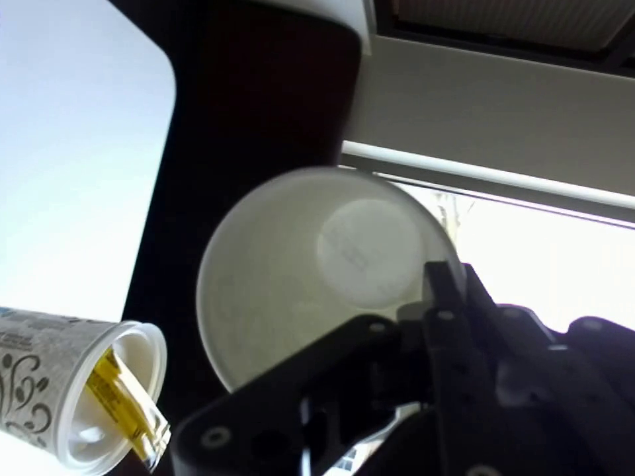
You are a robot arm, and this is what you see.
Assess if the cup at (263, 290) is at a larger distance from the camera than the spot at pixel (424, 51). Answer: No.
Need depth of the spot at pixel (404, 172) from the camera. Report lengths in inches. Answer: Estimated at 43.7in.
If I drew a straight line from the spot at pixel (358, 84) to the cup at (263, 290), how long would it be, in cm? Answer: My estimate is 93.1cm.
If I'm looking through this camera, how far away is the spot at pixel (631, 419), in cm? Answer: Roughly 7.5cm from the viewpoint.
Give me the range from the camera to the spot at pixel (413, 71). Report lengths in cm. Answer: It's roughly 103.2cm from the lens.
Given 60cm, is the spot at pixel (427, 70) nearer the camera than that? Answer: No.
